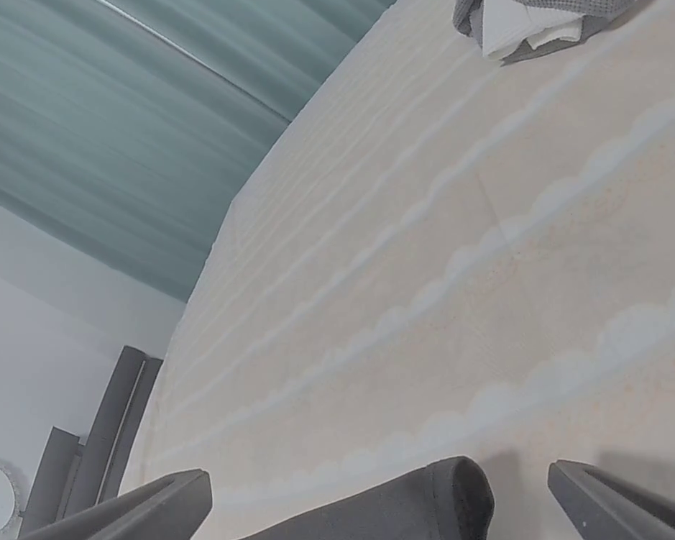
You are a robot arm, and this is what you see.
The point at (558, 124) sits 16.9 cm from the camera.
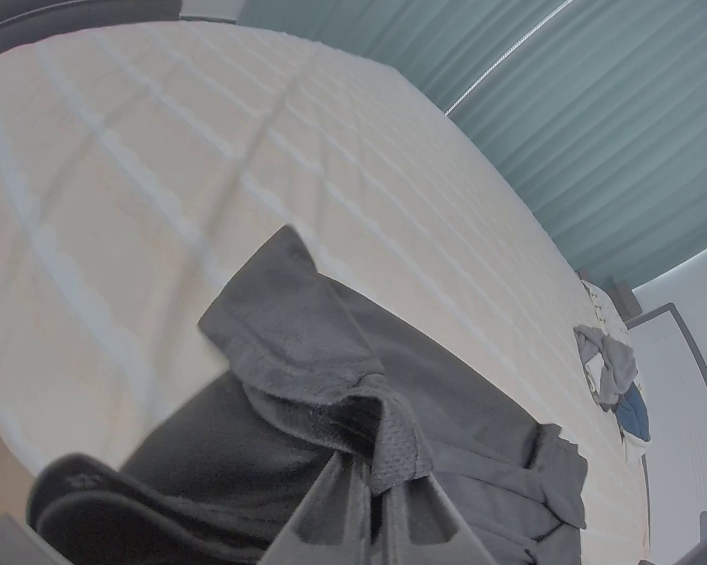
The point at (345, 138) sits 33.8 cm from the camera.
